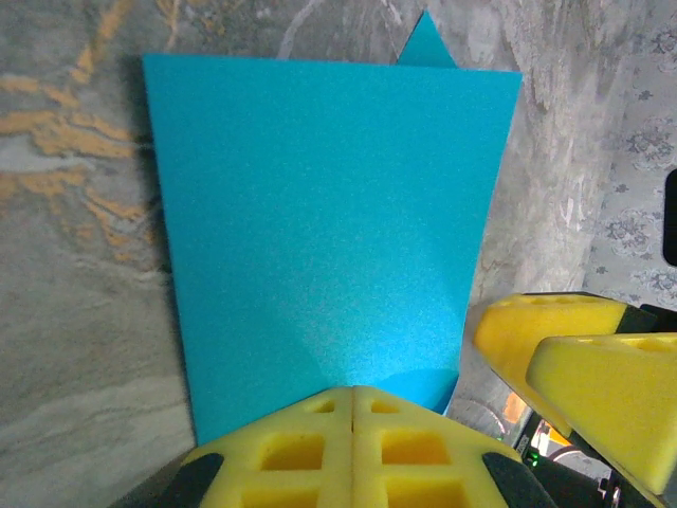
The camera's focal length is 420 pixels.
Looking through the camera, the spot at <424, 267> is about 0.10 m away.
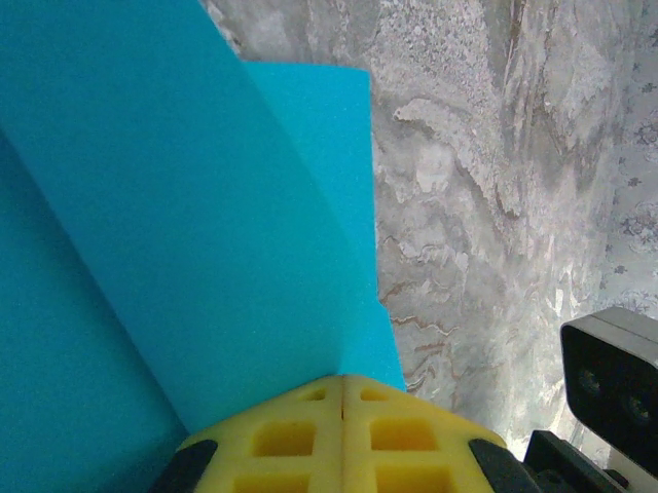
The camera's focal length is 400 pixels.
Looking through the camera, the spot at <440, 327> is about 0.14 m away.
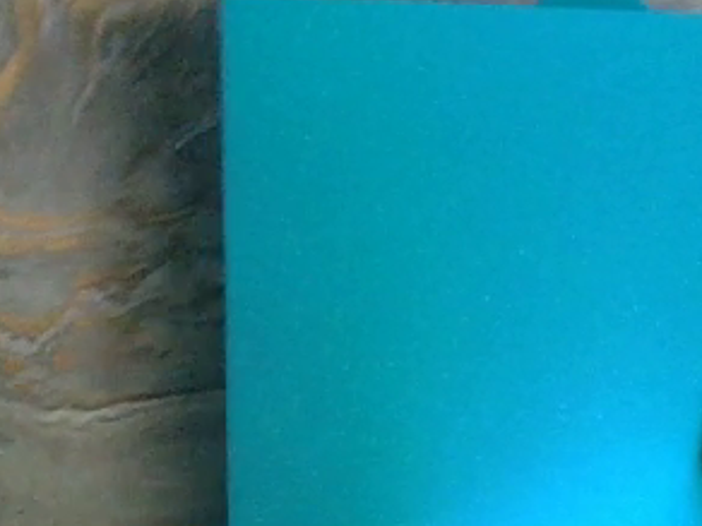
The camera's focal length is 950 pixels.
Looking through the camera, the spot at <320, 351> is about 0.09 m away.
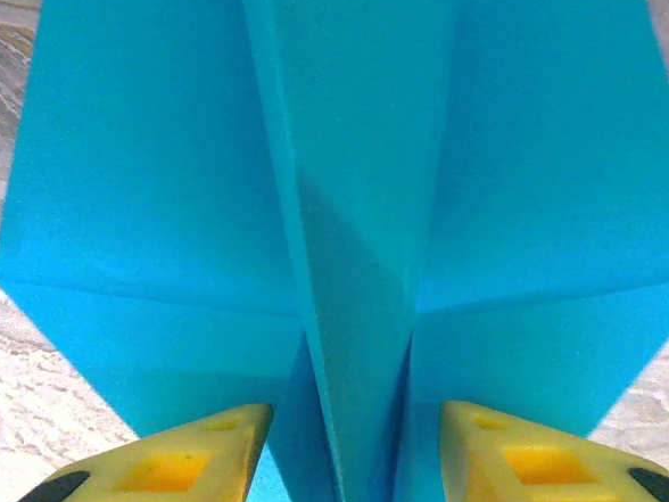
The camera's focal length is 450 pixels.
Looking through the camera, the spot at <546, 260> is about 0.09 m away.
